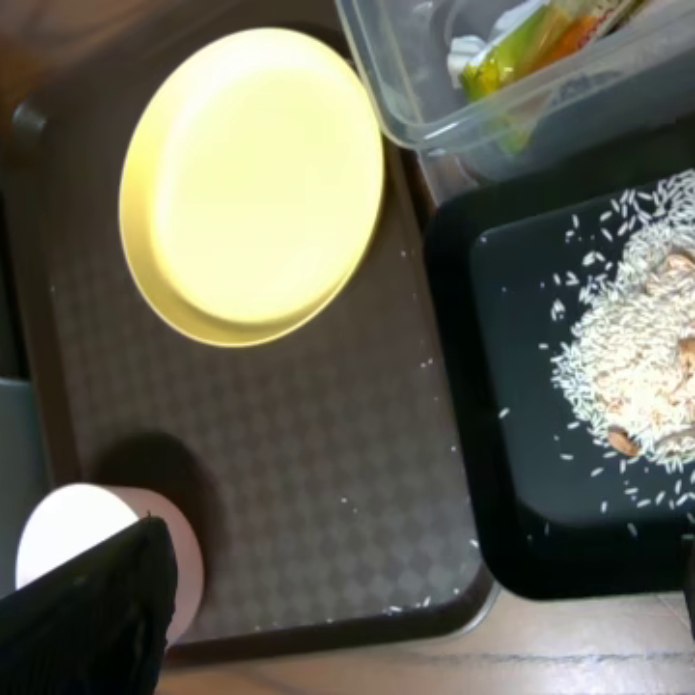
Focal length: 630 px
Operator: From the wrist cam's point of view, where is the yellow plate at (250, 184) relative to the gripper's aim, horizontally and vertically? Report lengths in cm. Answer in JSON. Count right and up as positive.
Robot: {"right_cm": -10.7, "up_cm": 0.2}
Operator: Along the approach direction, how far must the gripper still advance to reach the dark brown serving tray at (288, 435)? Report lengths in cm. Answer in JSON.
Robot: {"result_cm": 23.8}
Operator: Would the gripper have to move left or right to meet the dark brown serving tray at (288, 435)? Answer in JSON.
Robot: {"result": "left"}
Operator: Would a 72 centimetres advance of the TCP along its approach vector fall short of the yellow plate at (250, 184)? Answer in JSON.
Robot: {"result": false}
